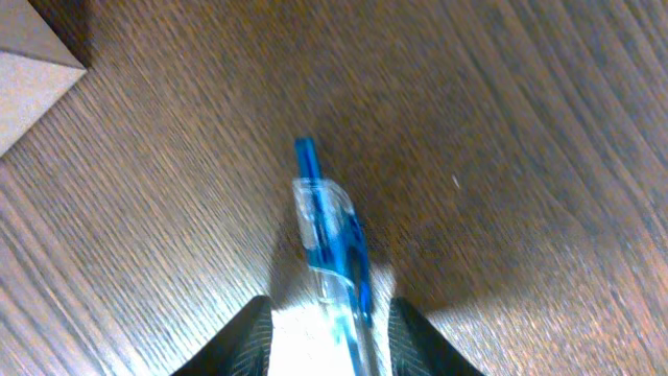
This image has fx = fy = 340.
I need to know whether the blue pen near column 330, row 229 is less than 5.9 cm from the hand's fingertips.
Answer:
Yes
